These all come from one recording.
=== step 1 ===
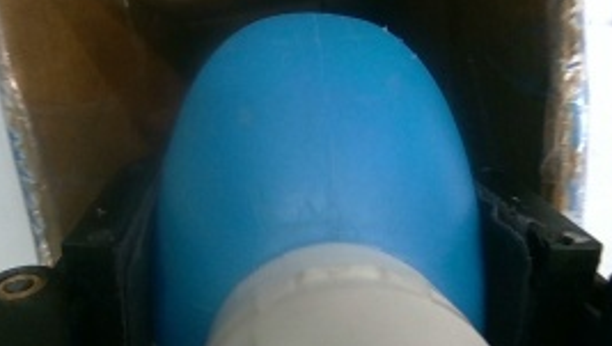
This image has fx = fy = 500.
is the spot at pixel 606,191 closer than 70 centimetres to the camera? Yes.
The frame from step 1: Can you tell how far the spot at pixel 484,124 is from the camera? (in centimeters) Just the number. 10.2
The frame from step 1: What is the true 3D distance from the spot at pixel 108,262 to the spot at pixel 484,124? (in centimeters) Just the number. 7.5
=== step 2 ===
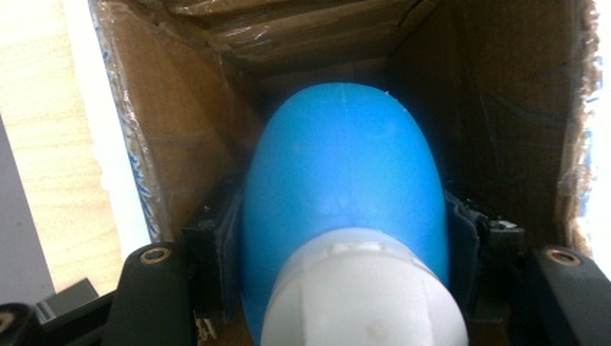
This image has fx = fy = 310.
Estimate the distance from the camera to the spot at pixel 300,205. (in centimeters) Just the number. 7.5
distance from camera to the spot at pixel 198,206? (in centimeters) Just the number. 7.7
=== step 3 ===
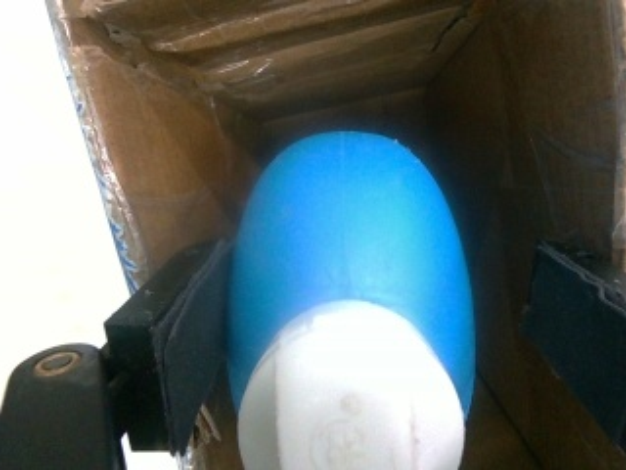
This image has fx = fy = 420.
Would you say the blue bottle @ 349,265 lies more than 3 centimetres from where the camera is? Yes.
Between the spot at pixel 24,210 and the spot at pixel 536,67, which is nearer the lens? spot at pixel 536,67
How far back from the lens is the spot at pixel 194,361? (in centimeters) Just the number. 7.5
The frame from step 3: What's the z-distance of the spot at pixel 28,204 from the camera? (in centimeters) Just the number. 26.7
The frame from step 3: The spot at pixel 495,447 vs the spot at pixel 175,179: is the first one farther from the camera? Yes.
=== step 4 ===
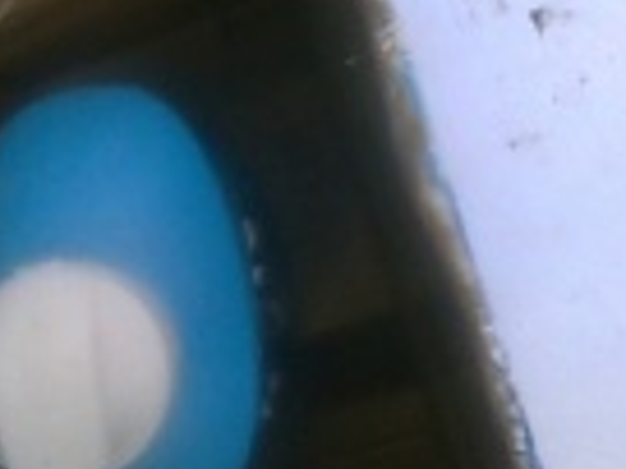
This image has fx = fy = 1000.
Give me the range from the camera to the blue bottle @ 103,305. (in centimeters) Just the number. 14.1
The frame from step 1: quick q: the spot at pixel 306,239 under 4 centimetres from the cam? No.
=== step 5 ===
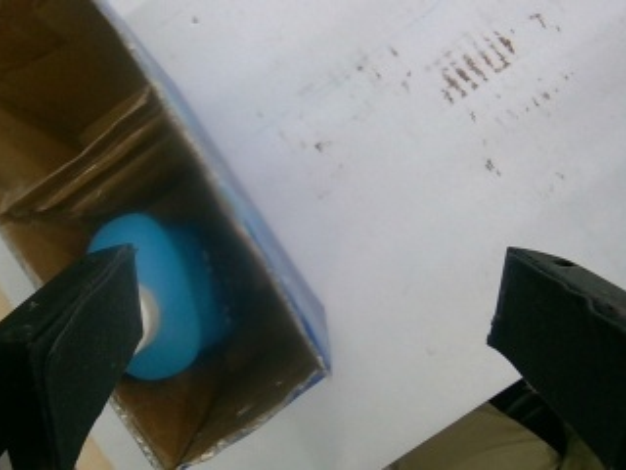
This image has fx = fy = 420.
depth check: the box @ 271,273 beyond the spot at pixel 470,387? No.
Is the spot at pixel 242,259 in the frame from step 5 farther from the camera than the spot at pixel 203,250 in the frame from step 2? Yes.
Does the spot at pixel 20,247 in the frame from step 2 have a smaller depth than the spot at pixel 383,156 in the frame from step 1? No.
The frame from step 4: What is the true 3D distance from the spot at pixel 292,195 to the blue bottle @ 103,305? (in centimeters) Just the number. 19.6
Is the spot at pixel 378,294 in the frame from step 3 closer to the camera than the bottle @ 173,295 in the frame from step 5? Yes.
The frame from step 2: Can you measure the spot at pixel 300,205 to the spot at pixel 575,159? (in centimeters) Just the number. 6.3
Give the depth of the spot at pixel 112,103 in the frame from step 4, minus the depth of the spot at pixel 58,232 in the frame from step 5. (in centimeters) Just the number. -5.2
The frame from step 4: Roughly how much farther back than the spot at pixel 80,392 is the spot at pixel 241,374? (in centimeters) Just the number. 3.3
